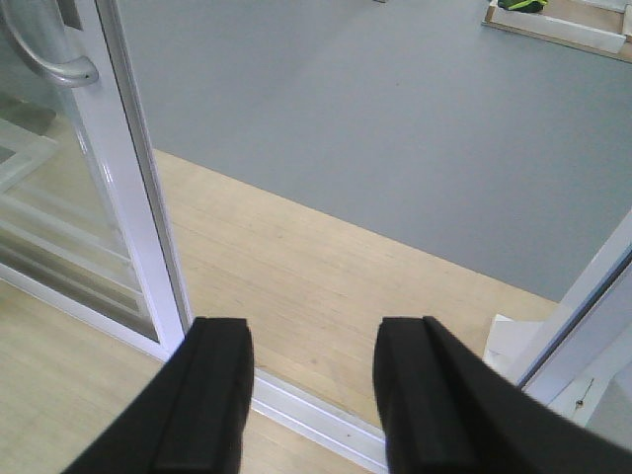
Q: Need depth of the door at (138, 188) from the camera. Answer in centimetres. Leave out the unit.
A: 67.1
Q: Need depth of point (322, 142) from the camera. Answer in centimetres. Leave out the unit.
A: 173.3
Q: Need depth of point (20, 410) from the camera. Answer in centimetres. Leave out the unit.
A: 101.3
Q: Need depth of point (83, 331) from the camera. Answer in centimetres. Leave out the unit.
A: 114.7
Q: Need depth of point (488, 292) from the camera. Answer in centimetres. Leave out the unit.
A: 130.5
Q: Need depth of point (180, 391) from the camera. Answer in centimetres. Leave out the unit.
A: 9.4
